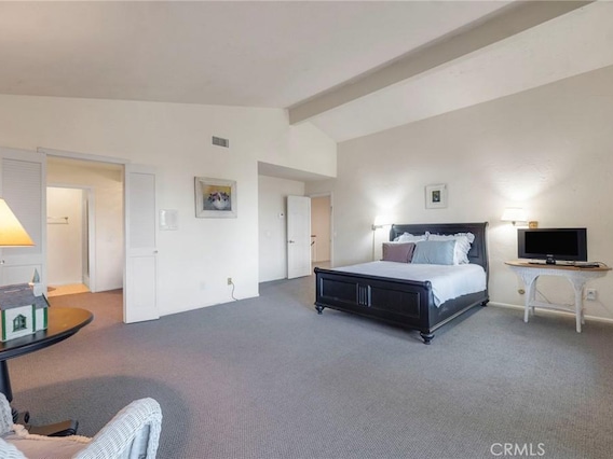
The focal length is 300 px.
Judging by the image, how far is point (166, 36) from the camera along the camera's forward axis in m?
2.65

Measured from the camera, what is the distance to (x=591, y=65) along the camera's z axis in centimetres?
388

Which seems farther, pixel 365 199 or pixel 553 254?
pixel 365 199

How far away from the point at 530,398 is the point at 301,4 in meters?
3.54

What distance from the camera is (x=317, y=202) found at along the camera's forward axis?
36.0ft

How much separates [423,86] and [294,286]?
4324 millimetres

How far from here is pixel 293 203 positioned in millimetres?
7282

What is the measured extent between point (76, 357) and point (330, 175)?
542 centimetres

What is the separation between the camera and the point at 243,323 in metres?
3.89

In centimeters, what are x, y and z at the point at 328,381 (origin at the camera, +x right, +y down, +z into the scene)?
(17, 123, 243)

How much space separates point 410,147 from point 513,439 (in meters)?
4.85

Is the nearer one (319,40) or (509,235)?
(319,40)

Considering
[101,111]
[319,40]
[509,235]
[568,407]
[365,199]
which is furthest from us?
[365,199]

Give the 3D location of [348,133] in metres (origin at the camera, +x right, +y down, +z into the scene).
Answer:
(0.87, -2.05, 6.43)

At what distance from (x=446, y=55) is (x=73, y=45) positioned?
3.91 m

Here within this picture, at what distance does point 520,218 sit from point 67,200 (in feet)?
28.8

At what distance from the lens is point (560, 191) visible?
13.8 ft

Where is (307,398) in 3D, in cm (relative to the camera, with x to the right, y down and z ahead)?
(0, 123, 220)

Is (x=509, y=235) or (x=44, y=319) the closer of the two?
(x=44, y=319)

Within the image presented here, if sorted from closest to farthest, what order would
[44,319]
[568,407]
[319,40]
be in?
[44,319] → [568,407] → [319,40]

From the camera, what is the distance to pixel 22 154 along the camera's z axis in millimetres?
3188

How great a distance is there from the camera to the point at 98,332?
11.8 ft

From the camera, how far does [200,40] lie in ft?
9.23
